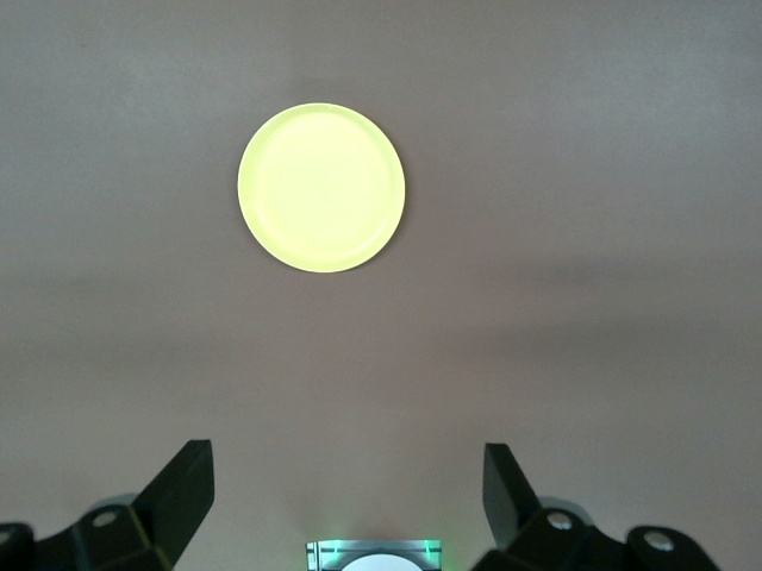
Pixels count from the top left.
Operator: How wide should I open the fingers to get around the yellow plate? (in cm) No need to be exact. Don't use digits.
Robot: nineteen centimetres
